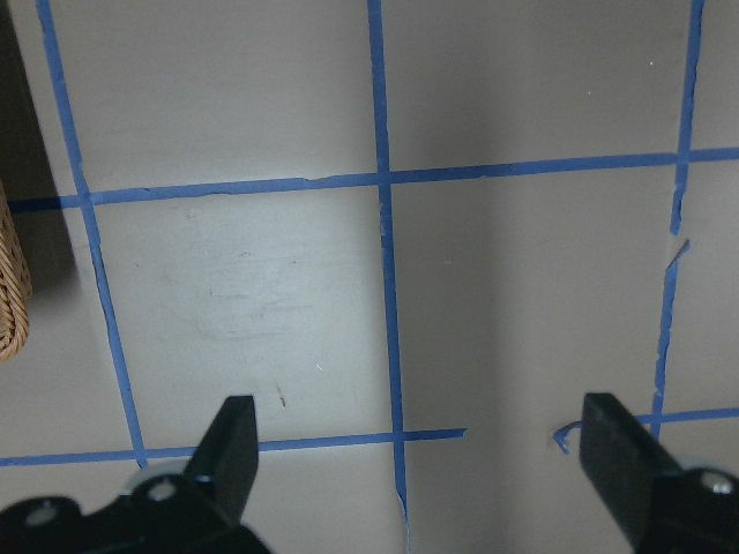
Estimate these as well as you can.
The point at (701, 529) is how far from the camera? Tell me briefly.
Looks like 8.4 cm.
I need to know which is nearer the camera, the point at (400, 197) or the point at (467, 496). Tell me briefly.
The point at (400, 197).
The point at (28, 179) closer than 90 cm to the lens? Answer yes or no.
Yes.
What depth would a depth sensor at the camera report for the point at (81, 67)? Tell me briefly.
Depth: 40.2 cm.
